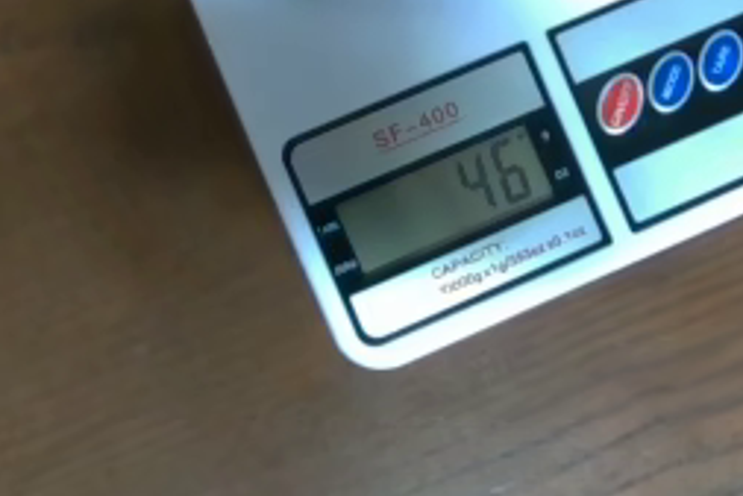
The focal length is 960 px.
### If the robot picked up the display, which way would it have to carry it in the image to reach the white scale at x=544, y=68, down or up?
up

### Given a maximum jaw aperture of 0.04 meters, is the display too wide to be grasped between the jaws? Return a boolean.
False

